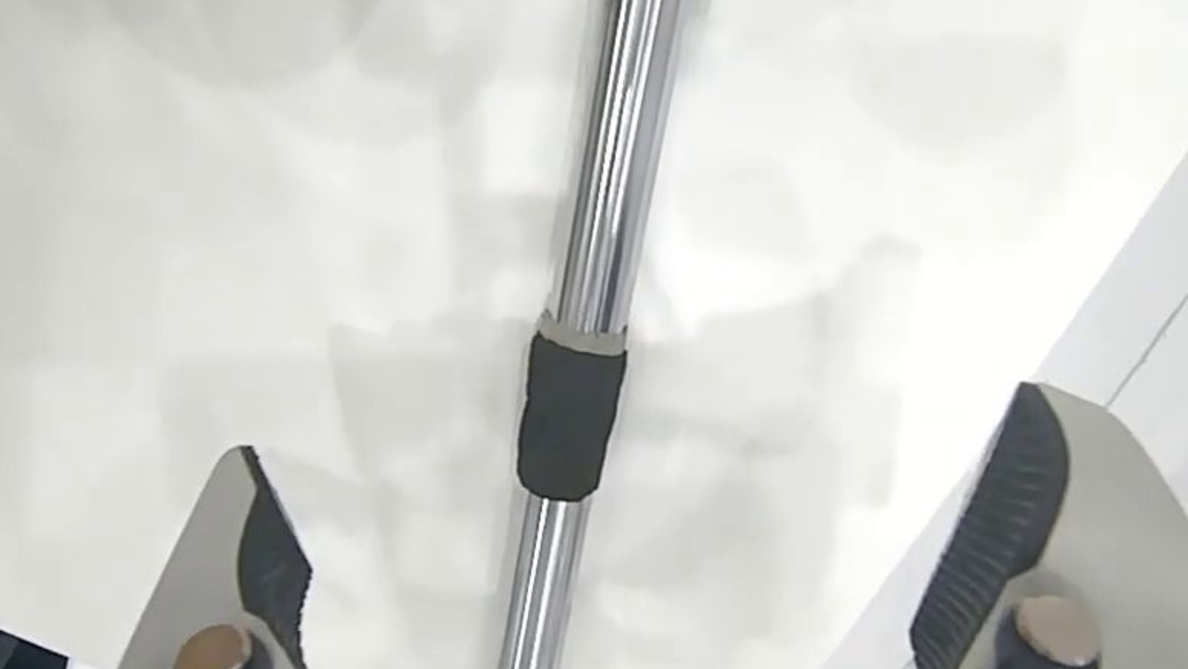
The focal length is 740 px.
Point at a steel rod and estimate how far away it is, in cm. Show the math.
Location: (597, 230)
Endpoints: (544, 310), (627, 326)
Size in pixels = √((627 − 544)² + (326 − 310)²) = 85 px
True size ≈ 1.8 cm
Distance = focal length × true size ÷ size in pixels = 740 × 1.8 ÷ 85 = 15.7 cm
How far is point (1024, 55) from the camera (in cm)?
14.2
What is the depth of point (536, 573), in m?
0.170
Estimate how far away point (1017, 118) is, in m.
0.146
